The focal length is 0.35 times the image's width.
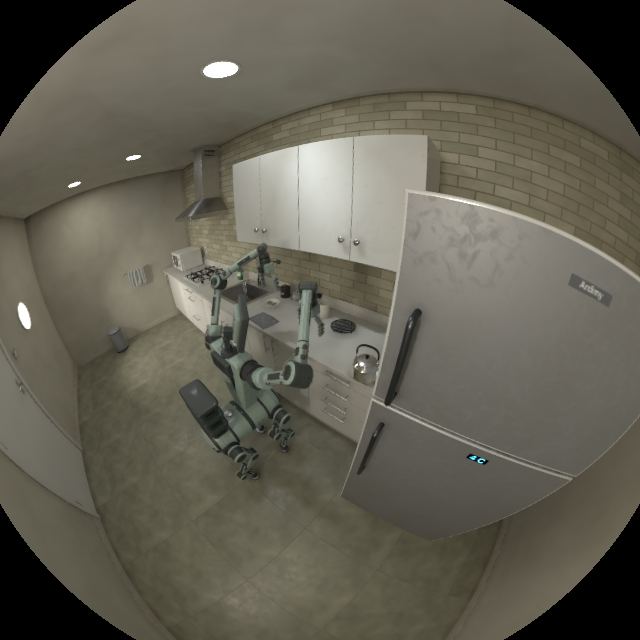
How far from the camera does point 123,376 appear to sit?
206.8 cm

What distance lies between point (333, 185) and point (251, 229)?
2.606 ft

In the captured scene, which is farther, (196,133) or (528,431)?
(196,133)

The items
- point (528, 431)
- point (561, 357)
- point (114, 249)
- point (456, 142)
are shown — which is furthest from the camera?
point (114, 249)

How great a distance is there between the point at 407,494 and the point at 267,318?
1460 millimetres

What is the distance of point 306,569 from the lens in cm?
75.2

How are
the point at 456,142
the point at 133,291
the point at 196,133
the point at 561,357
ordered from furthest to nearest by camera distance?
the point at 133,291 > the point at 196,133 > the point at 456,142 > the point at 561,357

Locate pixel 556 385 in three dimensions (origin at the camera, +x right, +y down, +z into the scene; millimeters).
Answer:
(470, 130, 246)

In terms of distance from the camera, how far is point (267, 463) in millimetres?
1466

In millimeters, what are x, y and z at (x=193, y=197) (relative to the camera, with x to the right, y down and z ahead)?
(-1907, -1847, 2622)

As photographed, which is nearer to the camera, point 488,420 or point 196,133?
point 488,420

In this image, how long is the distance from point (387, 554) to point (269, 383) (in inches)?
56.29

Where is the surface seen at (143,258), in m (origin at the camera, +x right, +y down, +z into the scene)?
(-2.784, -0.970, 2.641)

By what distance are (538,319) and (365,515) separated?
1602 mm

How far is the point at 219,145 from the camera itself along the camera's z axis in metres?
1.831

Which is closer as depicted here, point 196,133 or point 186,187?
point 196,133

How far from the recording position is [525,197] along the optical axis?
664 mm

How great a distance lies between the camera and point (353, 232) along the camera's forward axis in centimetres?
105.4

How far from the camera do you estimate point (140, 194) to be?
219.2 centimetres

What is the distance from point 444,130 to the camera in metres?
0.763

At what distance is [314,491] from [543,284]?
1723mm

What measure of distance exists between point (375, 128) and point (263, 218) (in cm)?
97.1

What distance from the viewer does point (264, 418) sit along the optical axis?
126.4 cm
